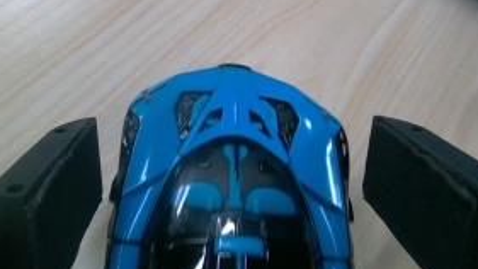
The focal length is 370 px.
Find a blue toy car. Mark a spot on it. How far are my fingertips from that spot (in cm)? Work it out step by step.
Where the fingertips would meet: at (229, 140), depth ≈ 11.4 cm
Blue toy car: at (230, 247), depth ≈ 8.4 cm
Forward = object depth - fingertip depth = 8.4 - 11.4 = -3.0 cm
Right of the fingertips ≈ -0.2 cm
Down from the fingertips ≈ 2.3 cm
Distance = sqrt(forward^2 + right^2 + down^2) = sqrt((-3.0)^2 + (-0.2)^2 + 2.3^2) = 3.8 cm
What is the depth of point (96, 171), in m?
0.09
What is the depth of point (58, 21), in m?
0.15
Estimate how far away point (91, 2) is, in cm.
15.8
